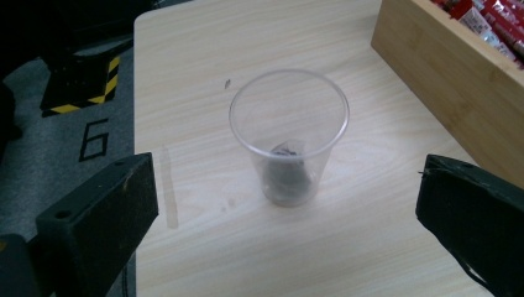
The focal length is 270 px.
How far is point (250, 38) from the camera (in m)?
0.360
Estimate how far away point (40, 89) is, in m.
1.360
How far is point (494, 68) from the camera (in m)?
0.190
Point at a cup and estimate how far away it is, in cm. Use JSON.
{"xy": [288, 133], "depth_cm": 21.3}
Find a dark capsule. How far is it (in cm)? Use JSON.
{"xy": [284, 167], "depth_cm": 15.4}
